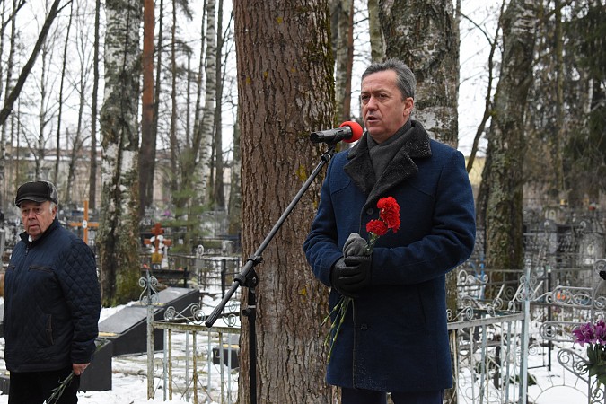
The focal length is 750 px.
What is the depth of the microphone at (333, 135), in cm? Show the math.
Edge pixels: (312, 142), (361, 126)
True span parallel to the image plane ≈ 23.1 cm
Span in the image = sqrt((361 - 312)^2 + (142 - 126)^2) = 52 px
Distance from the camera = focal length * true span / span in the image = 750 * 23.1 / 52 = 333.2 cm
